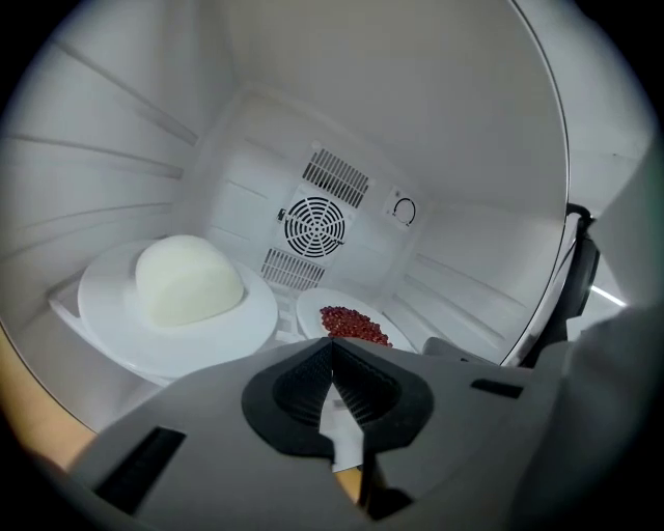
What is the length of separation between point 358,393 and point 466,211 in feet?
0.831

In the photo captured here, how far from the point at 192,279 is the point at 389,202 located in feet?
0.812

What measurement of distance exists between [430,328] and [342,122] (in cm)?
29.2

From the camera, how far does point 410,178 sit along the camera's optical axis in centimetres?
20.8

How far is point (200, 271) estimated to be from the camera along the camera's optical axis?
8.6 centimetres

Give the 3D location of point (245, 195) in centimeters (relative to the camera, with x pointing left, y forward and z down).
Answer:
(10.2, 17.1, -8.1)

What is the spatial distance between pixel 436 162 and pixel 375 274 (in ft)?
0.604

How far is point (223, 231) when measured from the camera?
178mm

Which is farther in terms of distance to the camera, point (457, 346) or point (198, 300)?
point (457, 346)

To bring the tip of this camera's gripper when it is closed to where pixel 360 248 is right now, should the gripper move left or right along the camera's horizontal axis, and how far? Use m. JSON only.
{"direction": "right", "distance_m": 0.039}

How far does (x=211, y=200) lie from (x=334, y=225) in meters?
0.161

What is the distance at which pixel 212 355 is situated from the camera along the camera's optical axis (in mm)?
74

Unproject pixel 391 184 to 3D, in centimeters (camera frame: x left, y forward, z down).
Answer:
(-9.3, 21.1, -11.6)

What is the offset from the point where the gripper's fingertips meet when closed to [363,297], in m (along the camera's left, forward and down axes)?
(-0.052, 0.159, 0.009)

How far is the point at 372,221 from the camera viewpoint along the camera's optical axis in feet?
0.738

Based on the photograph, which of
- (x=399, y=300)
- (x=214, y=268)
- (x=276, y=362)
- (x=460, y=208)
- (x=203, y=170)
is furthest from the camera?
(x=399, y=300)

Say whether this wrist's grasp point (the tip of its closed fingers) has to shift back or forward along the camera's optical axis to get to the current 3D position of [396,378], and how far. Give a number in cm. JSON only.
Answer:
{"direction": "back", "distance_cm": 5.4}

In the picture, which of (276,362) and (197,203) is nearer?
(276,362)

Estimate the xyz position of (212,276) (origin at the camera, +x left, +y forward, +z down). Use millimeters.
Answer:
(78, 91, 10)

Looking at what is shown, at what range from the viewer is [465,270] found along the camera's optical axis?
167 mm

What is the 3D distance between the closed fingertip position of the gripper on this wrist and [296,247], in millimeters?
128

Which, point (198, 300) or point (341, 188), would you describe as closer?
point (198, 300)

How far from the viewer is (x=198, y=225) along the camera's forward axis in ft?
0.539

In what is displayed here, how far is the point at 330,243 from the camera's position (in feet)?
0.693

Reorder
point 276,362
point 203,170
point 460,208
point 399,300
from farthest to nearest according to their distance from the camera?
point 399,300 → point 460,208 → point 203,170 → point 276,362

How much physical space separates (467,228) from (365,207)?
150 mm

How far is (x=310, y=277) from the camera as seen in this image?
230 millimetres
